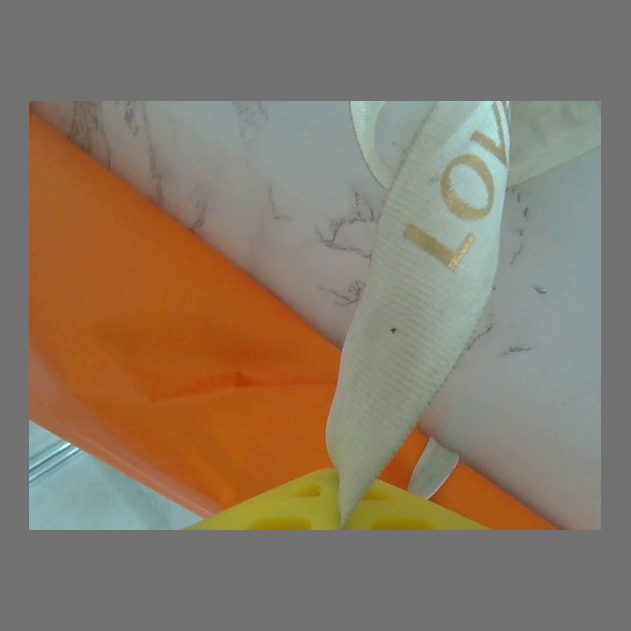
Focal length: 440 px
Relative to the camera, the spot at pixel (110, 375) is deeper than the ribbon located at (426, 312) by 12 cm.
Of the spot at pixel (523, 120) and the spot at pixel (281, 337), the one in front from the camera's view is the spot at pixel (523, 120).
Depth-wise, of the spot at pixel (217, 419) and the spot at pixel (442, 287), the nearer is the spot at pixel (442, 287).
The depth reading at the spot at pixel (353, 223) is 17 cm.
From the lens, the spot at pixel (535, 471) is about 16 cm away.
